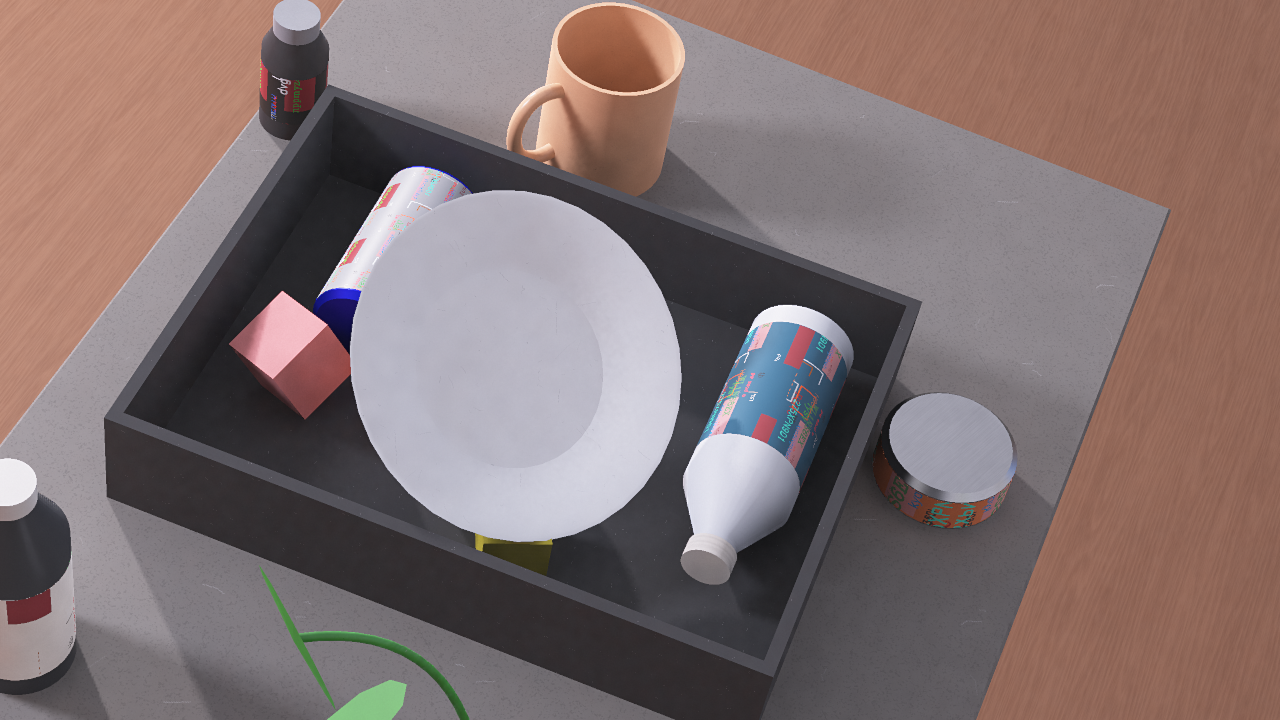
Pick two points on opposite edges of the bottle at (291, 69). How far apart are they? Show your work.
True span ≈ 4.3 cm
Edge pixels: (260, 69), (327, 71)
Span in the image = √((327 - 260)² + (71 - 69)²) = 67 px
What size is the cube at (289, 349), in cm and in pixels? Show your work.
True span ≈ 6.3 cm
Edge pixels: (256, 316), (331, 392)
Span in the image = √((331 - 256)² + (392 - 316)²) = 107 px
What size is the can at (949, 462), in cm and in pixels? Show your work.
True span ≈ 8.4 cm
Edge pixels: (879, 436), (1009, 484)
Span in the image = √((1009 - 879)² + (484 - 436)²) = 139 px
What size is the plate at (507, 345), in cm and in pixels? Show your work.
True span ≈ 20.3 cm
Edge pixels: (450, 201), (581, 530)
Span in the image = √((581 - 450)² + (530 - 201)²) = 354 px
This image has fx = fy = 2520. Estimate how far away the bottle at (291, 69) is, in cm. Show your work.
Depth = focal length × true span / span in the image = 2520 × 4.3 / 67 = 161.7 cm
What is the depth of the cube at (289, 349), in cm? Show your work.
Depth = focal length × true span / span in the image = 2520 × 6.3 / 107 = 148.4 cm
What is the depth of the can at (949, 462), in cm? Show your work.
Depth = focal length × true span / span in the image = 2520 × 8.4 / 139 = 152.3 cm
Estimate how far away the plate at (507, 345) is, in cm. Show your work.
Depth = focal length × true span / span in the image = 2520 × 20.3 / 354 = 144.5 cm
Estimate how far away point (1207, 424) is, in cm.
273.0
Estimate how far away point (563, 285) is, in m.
1.49
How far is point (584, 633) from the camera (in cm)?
139.6
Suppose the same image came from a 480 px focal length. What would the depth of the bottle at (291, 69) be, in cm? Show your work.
Depth = focal length × true span / span in the image = 480 × 4.3 / 67 = 30.8 cm
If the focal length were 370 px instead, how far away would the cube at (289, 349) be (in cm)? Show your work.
Depth = focal length × true span / span in the image = 370 × 6.3 / 107 = 21.8 cm
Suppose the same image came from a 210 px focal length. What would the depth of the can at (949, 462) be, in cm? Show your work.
Depth = focal length × true span / span in the image = 210 × 8.4 / 139 = 12.7 cm
